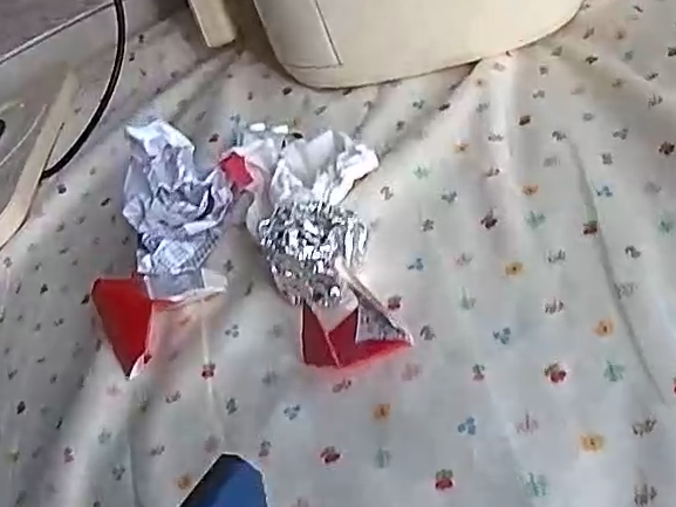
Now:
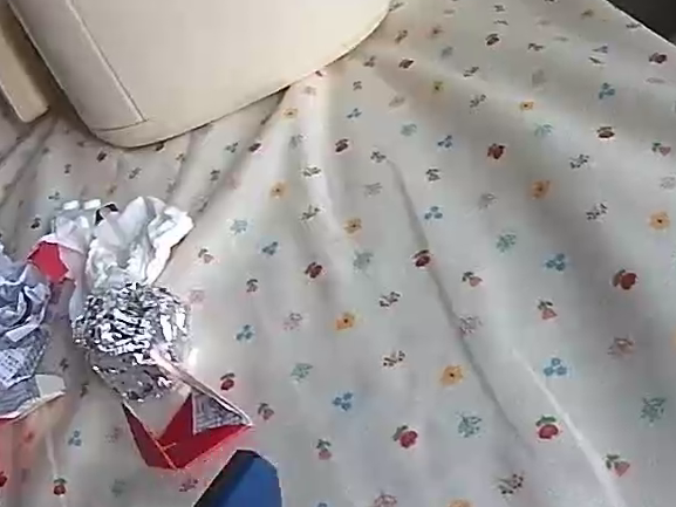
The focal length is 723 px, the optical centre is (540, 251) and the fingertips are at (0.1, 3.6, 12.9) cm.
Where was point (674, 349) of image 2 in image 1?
out of view
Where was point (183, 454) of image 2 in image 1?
[347, 356]
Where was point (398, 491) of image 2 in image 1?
[541, 417]
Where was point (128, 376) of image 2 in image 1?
[301, 282]
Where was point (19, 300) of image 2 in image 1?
[202, 198]
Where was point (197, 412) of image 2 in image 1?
[361, 324]
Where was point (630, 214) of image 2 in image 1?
out of view
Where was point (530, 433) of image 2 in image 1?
[666, 387]
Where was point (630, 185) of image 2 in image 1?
out of view
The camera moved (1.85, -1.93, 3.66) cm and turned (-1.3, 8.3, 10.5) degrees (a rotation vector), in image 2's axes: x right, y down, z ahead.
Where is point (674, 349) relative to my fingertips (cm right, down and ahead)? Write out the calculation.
Same point in image 1: out of view, so can't triangulate
Estimated depth ~ 21.9 cm
Right of the camera = (x - centre x) * depth / focal length = (674 - 540) * 21.9 / 723 = 4.1 cm
Down from the camera = (y - centre y) * depth / focal length = (349 - 251) * 21.9 / 723 = 3.0 cm
Offset = (right, down, depth) - fingertips = (4.1, 3.0, 21.9) - (0.1, 3.6, 12.9) = (4.0, -0.6, 9.0) cm
Between the fingers? no
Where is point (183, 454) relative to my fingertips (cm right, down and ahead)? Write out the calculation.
Same point in image 1: (347, 356)
Lens distortion: too large to triangulate
Estimated depth ~ 23.2 cm
Right of the camera ~ -13.0 cm
Down from the camera ~ 7.4 cm
Offset = (right, down, depth) - fingertips = (-13.0, 7.4, 23.2) - (0.1, 3.6, 12.9) = (-13.1, 3.8, 10.3) cm
Between the fingers? no
